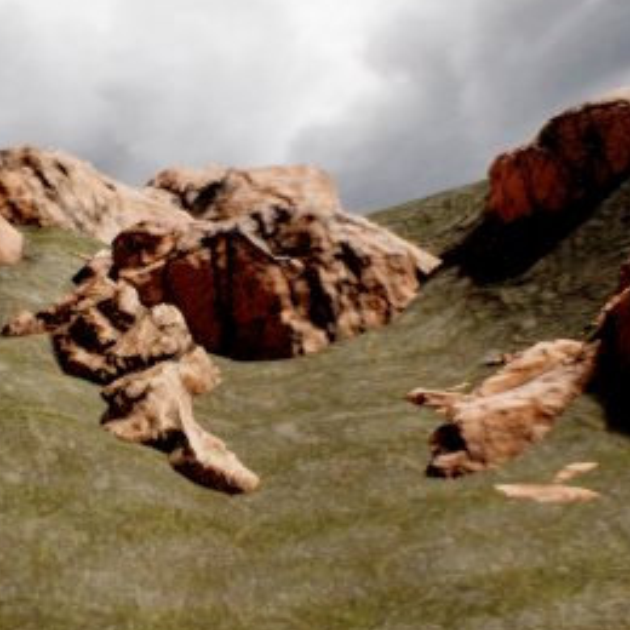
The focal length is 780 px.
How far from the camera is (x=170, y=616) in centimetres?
1299

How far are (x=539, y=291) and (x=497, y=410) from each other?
861cm

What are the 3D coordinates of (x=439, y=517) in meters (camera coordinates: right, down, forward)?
(2.21, 3.85, 15.52)

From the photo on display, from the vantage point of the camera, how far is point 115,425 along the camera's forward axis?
1917 centimetres

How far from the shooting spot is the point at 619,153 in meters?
29.2

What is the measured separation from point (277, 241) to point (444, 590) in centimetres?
1878

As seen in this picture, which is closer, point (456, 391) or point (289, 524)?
point (289, 524)

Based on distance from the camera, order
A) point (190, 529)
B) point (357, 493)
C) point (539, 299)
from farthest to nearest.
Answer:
1. point (539, 299)
2. point (357, 493)
3. point (190, 529)

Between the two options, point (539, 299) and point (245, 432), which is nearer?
point (245, 432)

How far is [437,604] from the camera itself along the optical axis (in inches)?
507

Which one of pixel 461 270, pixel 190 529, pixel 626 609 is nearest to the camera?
pixel 626 609

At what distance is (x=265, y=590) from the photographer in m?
13.8

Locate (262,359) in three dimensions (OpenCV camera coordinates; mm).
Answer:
(-1972, 1578, 27092)

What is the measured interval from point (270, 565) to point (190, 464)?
412 cm

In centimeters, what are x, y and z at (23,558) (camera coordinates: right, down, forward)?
(-561, 470, 1406)

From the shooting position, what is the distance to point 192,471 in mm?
17843

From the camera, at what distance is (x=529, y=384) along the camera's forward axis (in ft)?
64.8

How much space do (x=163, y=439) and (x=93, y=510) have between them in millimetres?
3415

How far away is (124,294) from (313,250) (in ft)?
27.0

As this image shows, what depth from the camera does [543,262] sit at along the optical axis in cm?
2719

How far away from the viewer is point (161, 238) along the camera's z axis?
103ft

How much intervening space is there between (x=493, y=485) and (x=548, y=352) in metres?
6.00

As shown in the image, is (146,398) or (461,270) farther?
(461,270)
